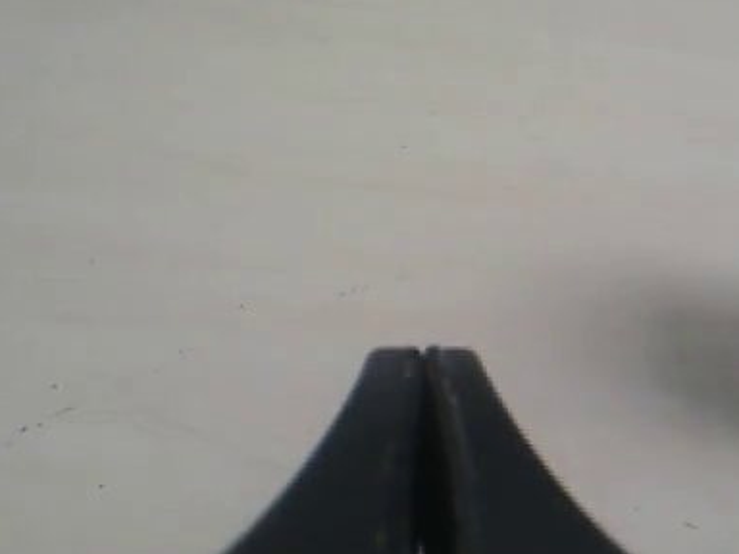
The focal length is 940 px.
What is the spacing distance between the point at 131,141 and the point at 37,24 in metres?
0.135

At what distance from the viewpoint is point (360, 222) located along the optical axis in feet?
1.358

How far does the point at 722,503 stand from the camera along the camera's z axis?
1.029ft

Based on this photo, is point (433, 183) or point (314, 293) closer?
point (314, 293)

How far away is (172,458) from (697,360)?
19.3 centimetres

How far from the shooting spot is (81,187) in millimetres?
423

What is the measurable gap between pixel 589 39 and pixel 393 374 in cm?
48.9

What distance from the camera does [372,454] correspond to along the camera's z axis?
0.091 meters

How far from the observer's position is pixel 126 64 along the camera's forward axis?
1.648ft

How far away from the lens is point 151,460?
0.320 m

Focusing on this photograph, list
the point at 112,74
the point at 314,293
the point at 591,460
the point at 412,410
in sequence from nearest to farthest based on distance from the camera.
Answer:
the point at 412,410
the point at 591,460
the point at 314,293
the point at 112,74

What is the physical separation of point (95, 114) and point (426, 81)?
0.172 meters

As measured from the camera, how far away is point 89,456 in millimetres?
321

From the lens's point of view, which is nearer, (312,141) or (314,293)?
(314,293)

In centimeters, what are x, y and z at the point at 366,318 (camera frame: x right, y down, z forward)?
(-0.1, 1.6, 37.2)

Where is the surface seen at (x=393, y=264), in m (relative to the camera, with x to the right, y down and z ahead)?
(0.010, -0.005, 0.395)

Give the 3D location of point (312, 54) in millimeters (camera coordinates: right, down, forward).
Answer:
(-32, -124, 522)

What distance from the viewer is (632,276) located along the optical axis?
0.395 meters

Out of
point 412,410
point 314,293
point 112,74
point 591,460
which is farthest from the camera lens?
point 112,74

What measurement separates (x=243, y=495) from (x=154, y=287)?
104 mm

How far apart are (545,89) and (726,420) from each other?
9.06 inches

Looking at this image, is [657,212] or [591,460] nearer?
[591,460]

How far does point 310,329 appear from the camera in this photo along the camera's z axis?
0.366 meters
